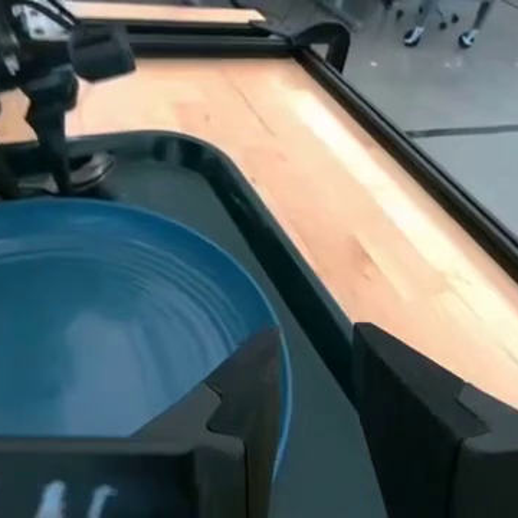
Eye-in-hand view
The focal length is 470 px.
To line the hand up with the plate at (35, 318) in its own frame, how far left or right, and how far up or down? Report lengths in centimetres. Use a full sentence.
Aligning the claw with the plate at (35, 318) in the gripper frame takes 14.4 cm to the left and 6.6 cm down.

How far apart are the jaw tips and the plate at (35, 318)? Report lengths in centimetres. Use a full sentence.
Measured from the fingertips, the plate is 21.0 cm away.

